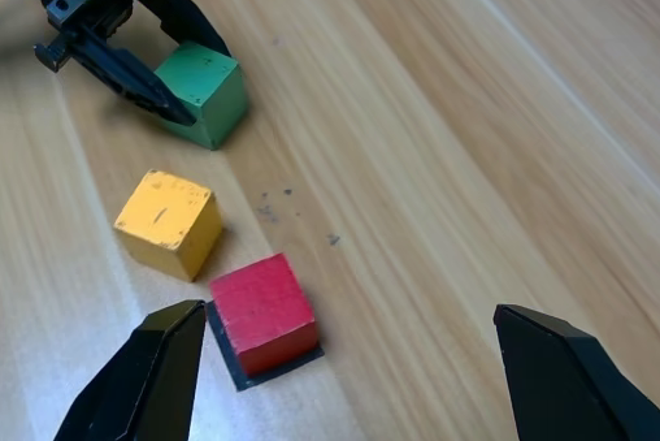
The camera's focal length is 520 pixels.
Question: For my lab report, what is the width of the red block at pixel (264, 308) in inches? Return JSON.
Answer: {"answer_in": 1.5}

